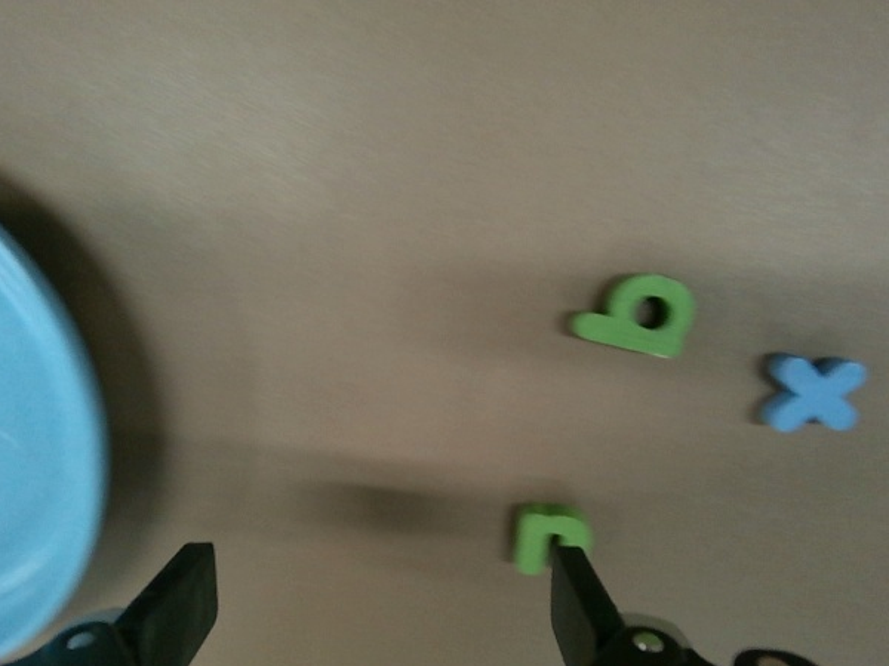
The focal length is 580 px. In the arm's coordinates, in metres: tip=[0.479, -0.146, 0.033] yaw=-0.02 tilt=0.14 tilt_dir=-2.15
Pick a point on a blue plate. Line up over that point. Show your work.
Blue plate: pixel (21, 410)
Going straight down, the gripper lands at: (399, 512)
Offset right in the picture ≈ -0.134 m
Offset up in the picture ≈ 0.038 m
Picture right, in the arm's axes = (cos(yaw), sin(yaw)) = (cos(-0.02), sin(-0.02)) = (1.000, -0.020)
Picture up, in the arm's axes = (-sin(yaw), cos(yaw)) = (0.020, 1.000)
Move = offset right * picture right + offset up * picture up = -0.134 * (1.000, -0.020) + 0.038 * (0.020, 1.000) = (-0.133, 0.041) m
New position = tip + move = (0.479, -0.146) + (-0.133, 0.041) = (0.346, -0.105) m
Distance to move = sqrt((-0.133)^2 + 0.041^2) = 0.139 m
Already lined up (within 0.02 m)? 0.139 >= 0.02, so no
